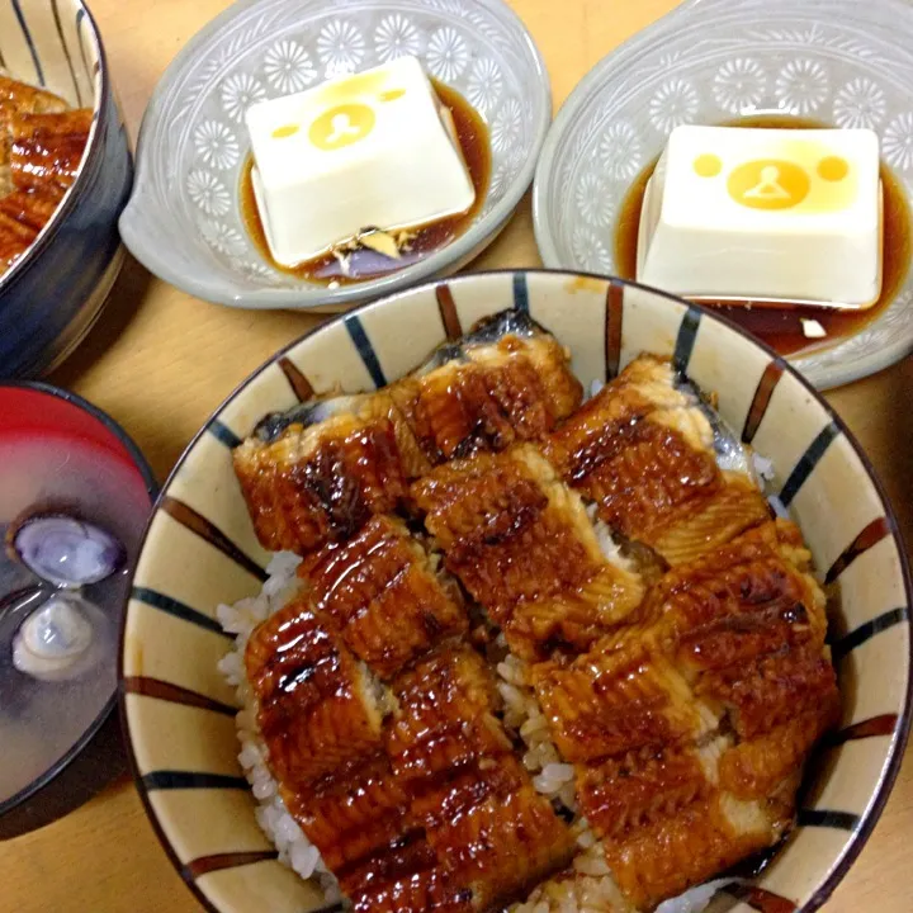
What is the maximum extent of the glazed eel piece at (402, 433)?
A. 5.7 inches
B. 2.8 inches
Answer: B
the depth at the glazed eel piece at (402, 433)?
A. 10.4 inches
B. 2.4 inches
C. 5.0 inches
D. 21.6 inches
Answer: A
